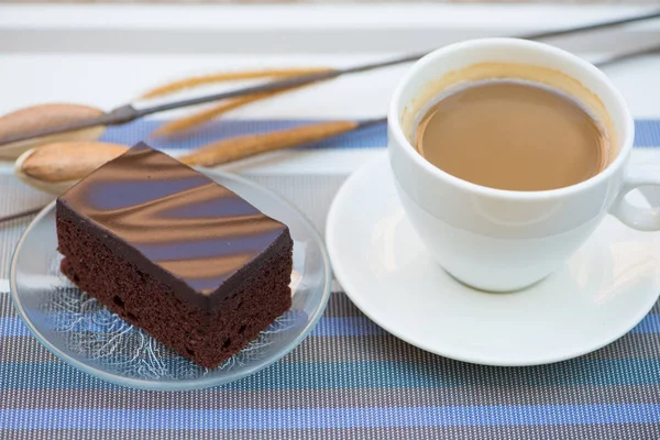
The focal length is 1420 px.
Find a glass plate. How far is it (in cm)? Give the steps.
Location: (133, 344)
Edge pixels: (23, 318), (329, 294)
Apparent span = √((329 − 23)² + (318 − 294)²) = 307 px
True span ≈ 11.4 cm
Distance = focal length × true span ÷ apparent span = 1420 × 11.4 ÷ 307 = 52.7 cm
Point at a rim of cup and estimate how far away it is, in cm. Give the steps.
Location: (495, 191)
Edge pixels: (389, 106), (634, 134)
Apparent span = √((634 − 389)² + (134 − 106)²) = 247 px
True span ≈ 8.9 cm
Distance = focal length × true span ÷ apparent span = 1420 × 8.9 ÷ 247 = 51.2 cm
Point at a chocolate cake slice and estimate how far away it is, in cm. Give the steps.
Location: (176, 253)
Edge pixels: (68, 191), (279, 315)
Apparent span = √((279 − 68)² + (315 − 191)²) = 245 px
True span ≈ 8.9 cm
Distance = focal length × true span ÷ apparent span = 1420 × 8.9 ÷ 245 = 51.6 cm
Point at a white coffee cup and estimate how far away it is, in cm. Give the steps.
Location: (498, 215)
Edge pixels: (388, 118), (655, 230)
Apparent span = √((655 − 388)² + (230 − 118)²) = 290 px
True span ≈ 10.5 cm
Distance = focal length × true span ÷ apparent span = 1420 × 10.5 ÷ 290 = 51.4 cm
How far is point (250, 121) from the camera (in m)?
0.638
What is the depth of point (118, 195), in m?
0.525
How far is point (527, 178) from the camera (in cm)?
52.2
